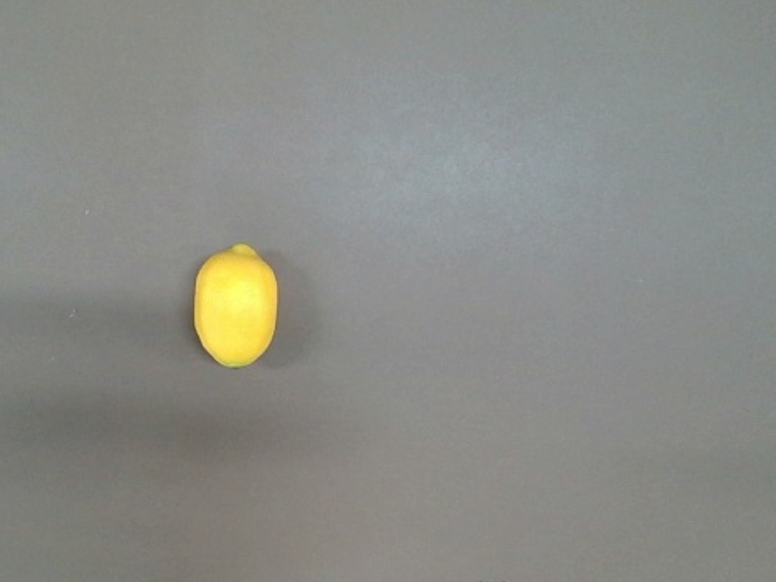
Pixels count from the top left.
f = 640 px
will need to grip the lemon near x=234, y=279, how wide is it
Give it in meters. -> 0.059 meters
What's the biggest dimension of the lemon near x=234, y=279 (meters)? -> 0.091 meters
